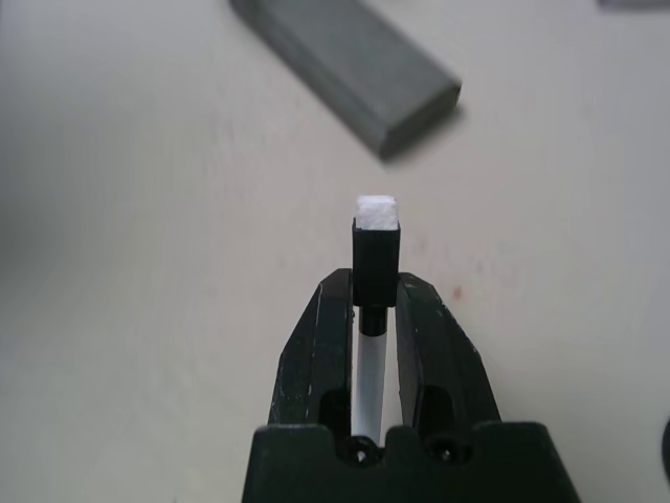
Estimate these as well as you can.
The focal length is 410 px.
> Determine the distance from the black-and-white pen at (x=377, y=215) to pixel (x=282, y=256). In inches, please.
4.1
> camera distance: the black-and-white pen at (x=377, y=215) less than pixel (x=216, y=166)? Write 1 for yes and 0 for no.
1
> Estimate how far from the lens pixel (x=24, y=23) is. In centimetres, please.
26.8
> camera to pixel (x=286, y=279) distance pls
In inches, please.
8.2
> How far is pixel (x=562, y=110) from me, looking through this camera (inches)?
9.1
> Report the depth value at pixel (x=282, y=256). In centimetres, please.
21.3
